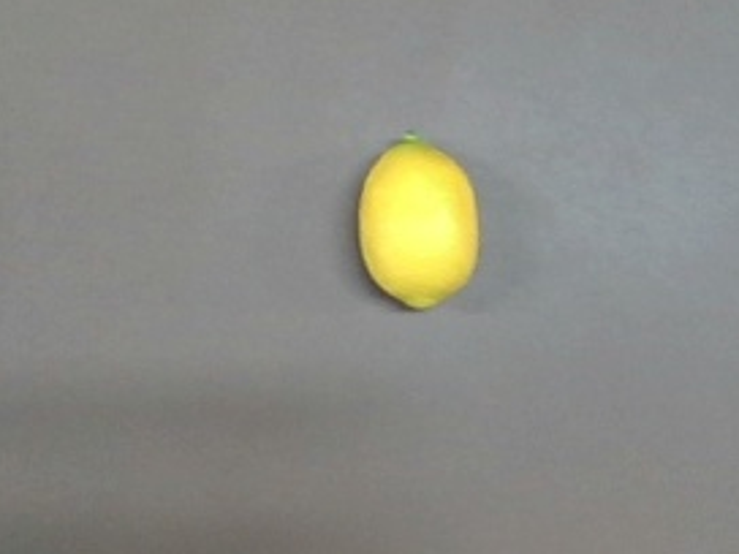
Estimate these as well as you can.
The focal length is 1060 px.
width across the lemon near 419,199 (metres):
0.062
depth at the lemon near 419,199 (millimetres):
536
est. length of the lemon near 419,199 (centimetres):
8.8
